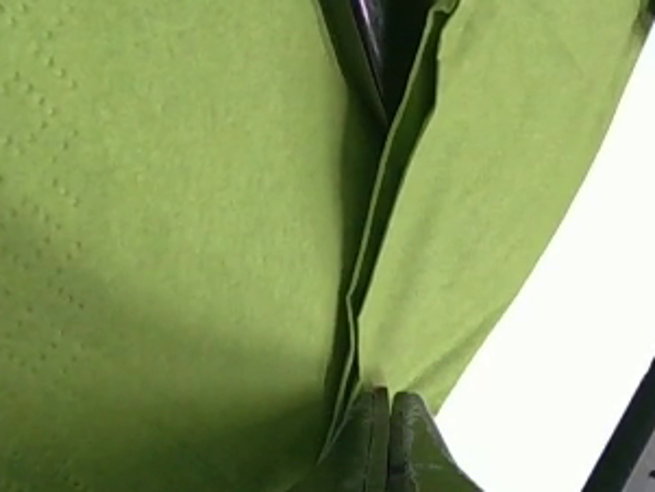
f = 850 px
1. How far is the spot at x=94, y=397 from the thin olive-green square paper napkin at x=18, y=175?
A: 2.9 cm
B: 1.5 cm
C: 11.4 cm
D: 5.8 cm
A: 2.9 cm
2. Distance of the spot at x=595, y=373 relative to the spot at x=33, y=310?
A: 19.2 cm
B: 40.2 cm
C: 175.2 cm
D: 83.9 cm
A: 19.2 cm
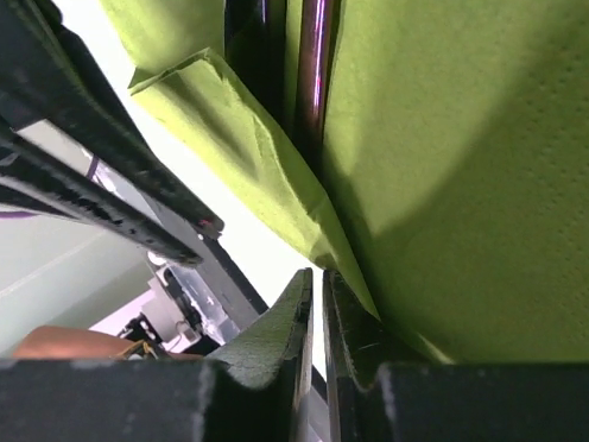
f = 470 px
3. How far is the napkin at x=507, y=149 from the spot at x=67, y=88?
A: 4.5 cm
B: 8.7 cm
B: 8.7 cm
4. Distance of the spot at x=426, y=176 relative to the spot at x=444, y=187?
0.4 cm.
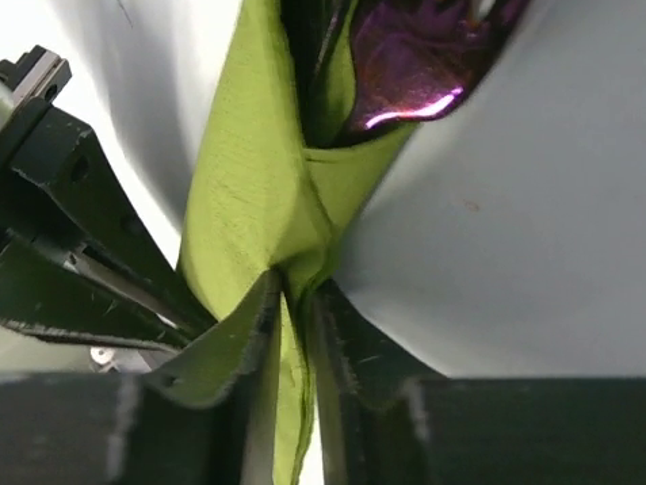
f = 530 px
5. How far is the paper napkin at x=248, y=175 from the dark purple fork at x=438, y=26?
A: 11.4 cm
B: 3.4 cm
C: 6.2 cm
C: 6.2 cm
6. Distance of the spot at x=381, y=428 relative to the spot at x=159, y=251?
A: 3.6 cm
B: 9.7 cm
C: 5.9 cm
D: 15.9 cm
D: 15.9 cm
